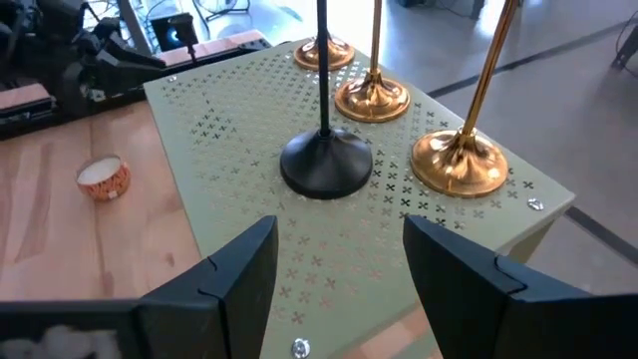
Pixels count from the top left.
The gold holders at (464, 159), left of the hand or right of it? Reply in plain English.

From what I can see, right.

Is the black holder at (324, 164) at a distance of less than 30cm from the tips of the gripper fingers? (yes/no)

yes

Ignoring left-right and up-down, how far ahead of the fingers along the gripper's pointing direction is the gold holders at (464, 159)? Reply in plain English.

Approximately 11.7cm.

